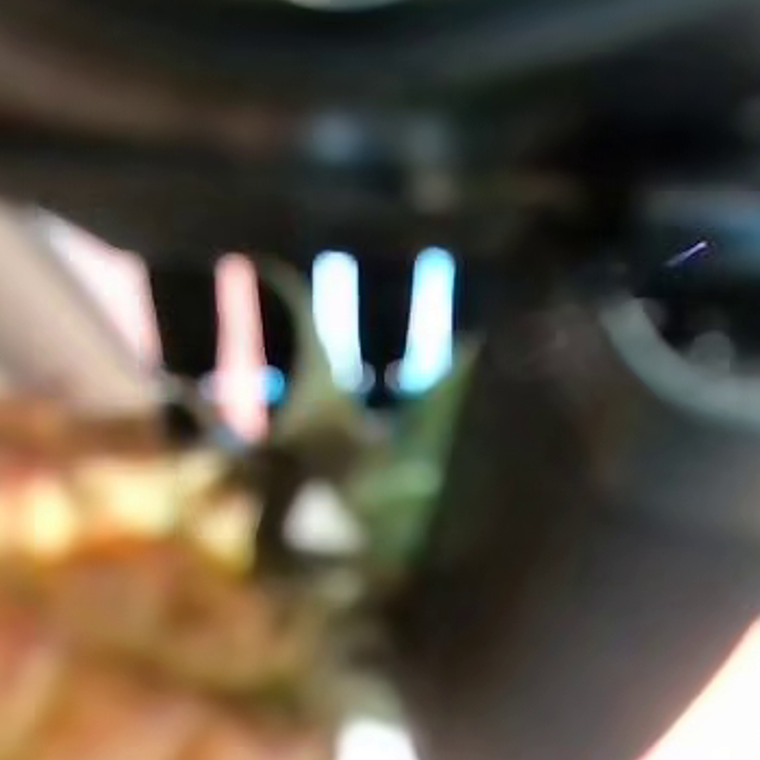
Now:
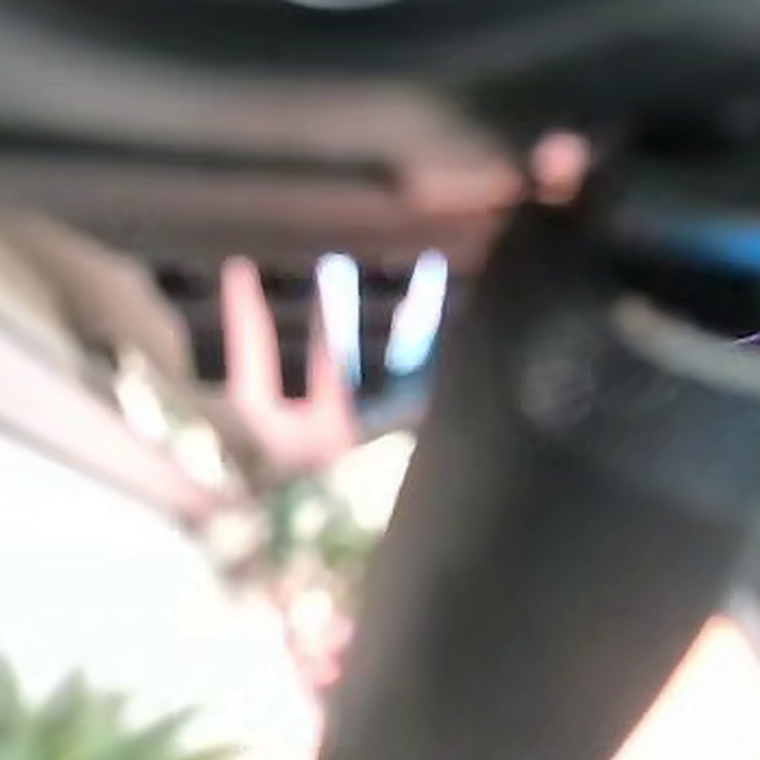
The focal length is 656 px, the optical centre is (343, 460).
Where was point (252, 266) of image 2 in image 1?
on the gripper
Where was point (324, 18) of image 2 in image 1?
on the gripper
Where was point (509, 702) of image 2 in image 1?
on the gripper
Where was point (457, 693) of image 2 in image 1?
on the gripper
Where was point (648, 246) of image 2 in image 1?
on the gripper
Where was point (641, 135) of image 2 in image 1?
on the gripper
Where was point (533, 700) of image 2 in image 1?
on the gripper
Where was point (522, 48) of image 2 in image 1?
on the gripper
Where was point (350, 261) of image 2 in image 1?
on the gripper
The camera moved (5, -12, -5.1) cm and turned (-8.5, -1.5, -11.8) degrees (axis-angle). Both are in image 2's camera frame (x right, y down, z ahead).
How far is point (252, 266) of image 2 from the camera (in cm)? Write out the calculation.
Same point in image 1: it moves with the camera, so can't triangulate
Depth ≈ 7.9 cm
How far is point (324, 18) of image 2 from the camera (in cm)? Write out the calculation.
Same point in image 1: it moves with the camera, so can't triangulate
Depth ≈ 4.5 cm
